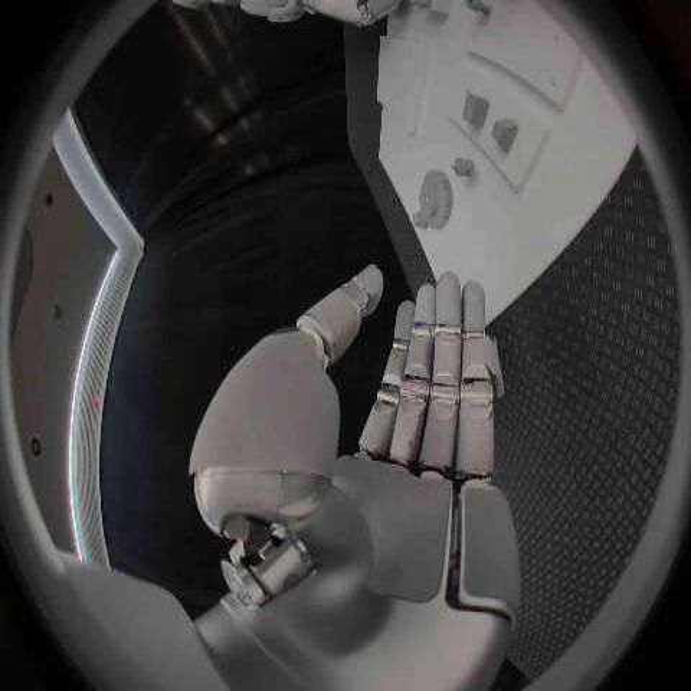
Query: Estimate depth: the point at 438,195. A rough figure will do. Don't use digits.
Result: Twenty centimetres
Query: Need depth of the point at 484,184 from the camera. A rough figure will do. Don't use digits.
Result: Fourteen centimetres
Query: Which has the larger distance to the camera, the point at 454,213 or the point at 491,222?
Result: The point at 454,213
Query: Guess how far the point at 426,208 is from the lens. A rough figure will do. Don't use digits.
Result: Twenty-three centimetres
